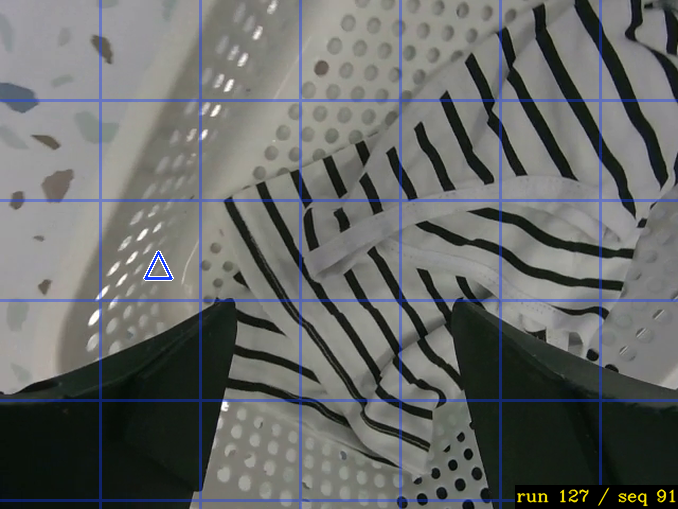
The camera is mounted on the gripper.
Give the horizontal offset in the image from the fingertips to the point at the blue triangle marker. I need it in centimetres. 9.2 centimeters left.
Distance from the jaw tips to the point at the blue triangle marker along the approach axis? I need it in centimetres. 4.8 centimeters.
